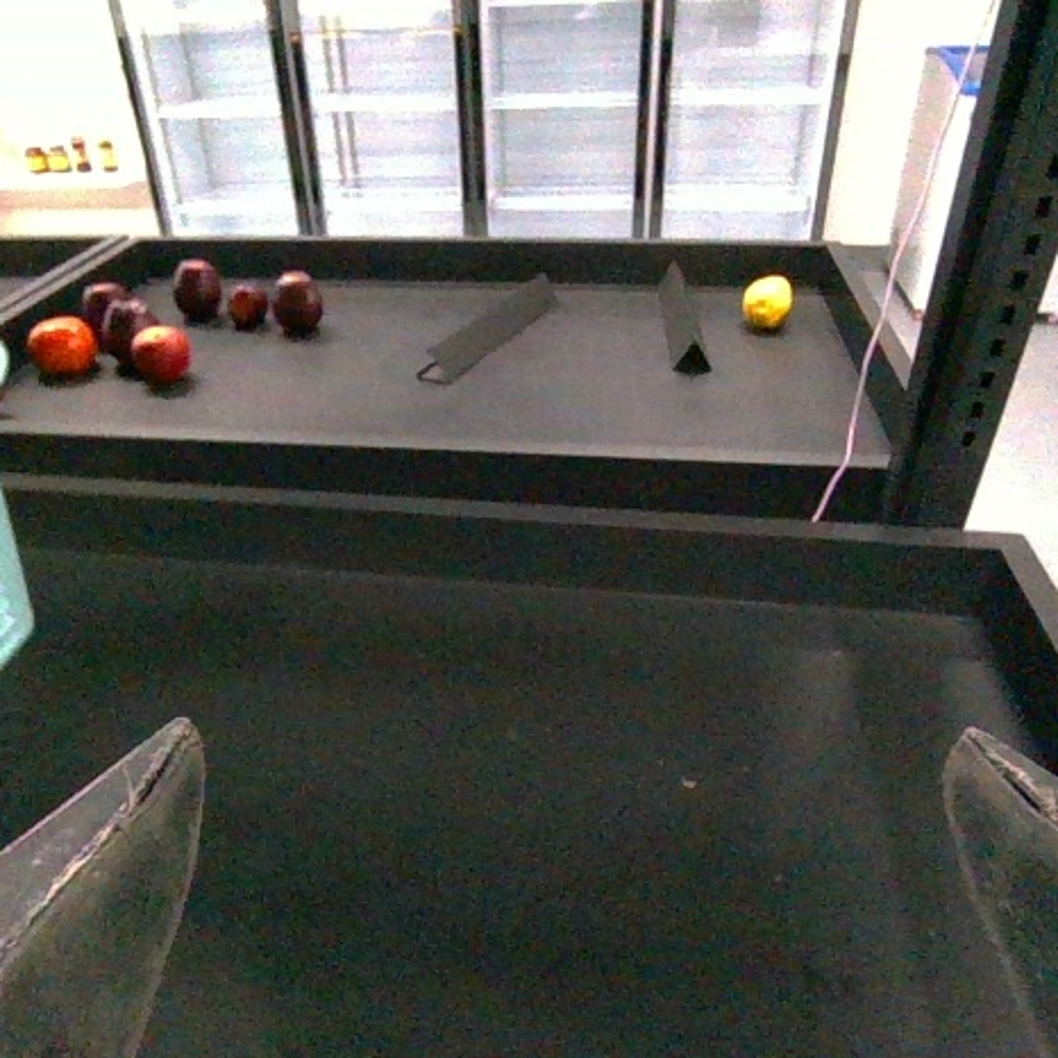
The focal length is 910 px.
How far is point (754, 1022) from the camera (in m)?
0.483
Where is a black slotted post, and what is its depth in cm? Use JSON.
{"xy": [986, 248], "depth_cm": 65.1}
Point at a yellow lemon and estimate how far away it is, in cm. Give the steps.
Position in the image: (763, 300)
Opposite edges: (767, 275), (767, 332)
Span in pixels = 332 - 275 = 57 px
Real span: about 8.2 cm
Distance from the camera = focal length * real span / span in pixels = 910 * 8.2 / 57 = 130.9 cm
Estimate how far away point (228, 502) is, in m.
0.821
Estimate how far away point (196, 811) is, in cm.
10.2
